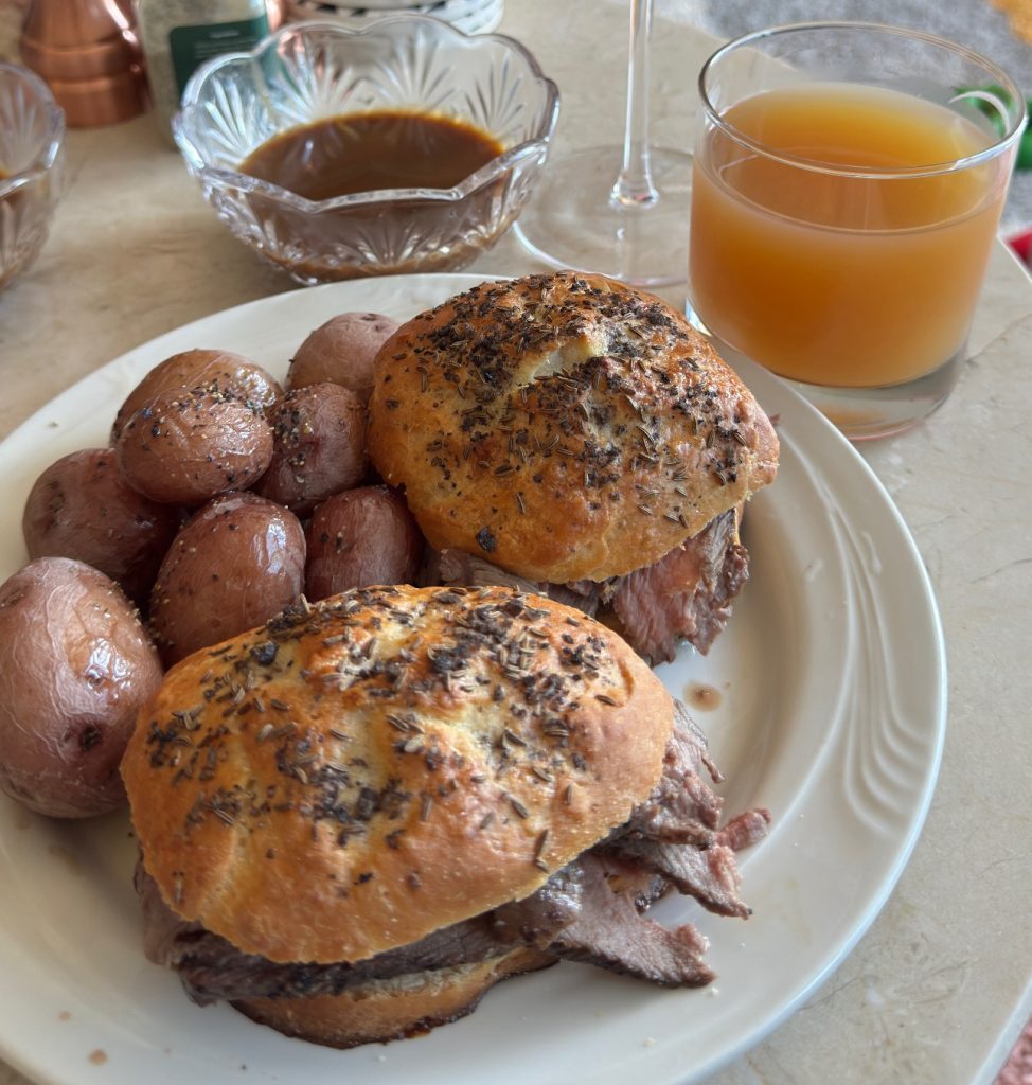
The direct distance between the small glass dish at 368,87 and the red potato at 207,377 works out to 20.7 cm.
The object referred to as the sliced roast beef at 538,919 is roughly 11.8 cm long.
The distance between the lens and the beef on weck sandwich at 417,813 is 34.1 cm.
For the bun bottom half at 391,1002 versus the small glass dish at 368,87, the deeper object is the small glass dish.
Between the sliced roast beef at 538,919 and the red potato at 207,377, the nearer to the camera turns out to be the sliced roast beef.
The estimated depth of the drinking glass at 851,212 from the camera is 45.4 cm.
